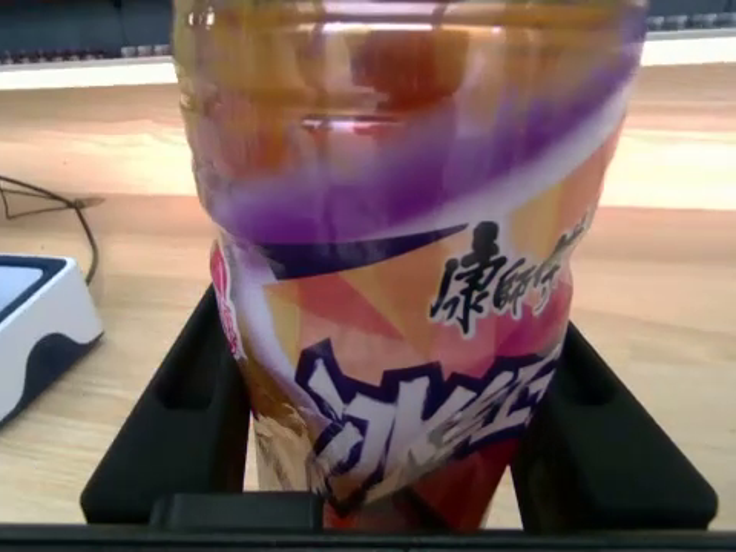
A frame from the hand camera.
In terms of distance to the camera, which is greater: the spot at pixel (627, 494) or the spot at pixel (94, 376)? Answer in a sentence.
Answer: The more distant is the spot at pixel (94, 376).
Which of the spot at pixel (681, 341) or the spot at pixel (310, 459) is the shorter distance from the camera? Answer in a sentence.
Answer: That would be the spot at pixel (310, 459).
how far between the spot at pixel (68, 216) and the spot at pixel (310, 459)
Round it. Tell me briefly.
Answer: approx 67 centimetres
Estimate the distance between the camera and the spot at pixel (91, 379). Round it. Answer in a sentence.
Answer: It's roughly 34 centimetres from the lens.
